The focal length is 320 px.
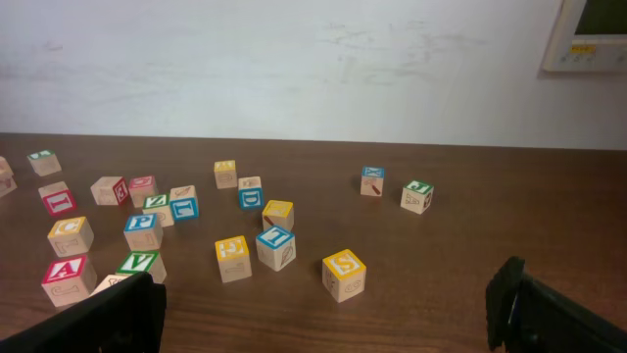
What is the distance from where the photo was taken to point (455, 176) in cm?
51.4

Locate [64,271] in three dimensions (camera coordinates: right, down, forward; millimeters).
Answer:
(-232, 90, 296)

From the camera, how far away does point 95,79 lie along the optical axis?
0.620 m

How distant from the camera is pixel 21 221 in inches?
16.40

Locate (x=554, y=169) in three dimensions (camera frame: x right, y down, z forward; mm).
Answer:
(416, -11, 538)

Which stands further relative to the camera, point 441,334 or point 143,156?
point 143,156

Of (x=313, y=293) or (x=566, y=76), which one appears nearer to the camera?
(x=313, y=293)

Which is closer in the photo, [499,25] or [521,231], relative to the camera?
[521,231]

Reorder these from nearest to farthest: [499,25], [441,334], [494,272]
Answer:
1. [441,334]
2. [494,272]
3. [499,25]

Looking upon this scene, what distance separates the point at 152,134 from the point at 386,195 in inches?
19.81

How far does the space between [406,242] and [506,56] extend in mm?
401

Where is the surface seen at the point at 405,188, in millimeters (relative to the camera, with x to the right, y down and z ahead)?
(128, 18, 430)

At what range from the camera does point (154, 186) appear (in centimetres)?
44.1

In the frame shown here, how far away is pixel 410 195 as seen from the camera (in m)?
0.425

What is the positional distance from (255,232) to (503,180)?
0.397 meters

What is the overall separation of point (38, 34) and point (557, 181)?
94.4cm

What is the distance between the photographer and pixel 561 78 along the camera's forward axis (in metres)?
0.555

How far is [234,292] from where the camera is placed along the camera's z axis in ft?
1.026

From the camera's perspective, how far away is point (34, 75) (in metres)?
0.624

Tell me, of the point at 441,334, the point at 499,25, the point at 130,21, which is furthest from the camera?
the point at 130,21

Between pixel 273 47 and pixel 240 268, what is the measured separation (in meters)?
0.405

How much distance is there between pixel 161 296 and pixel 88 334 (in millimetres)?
29

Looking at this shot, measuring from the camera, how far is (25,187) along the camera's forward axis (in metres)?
0.489
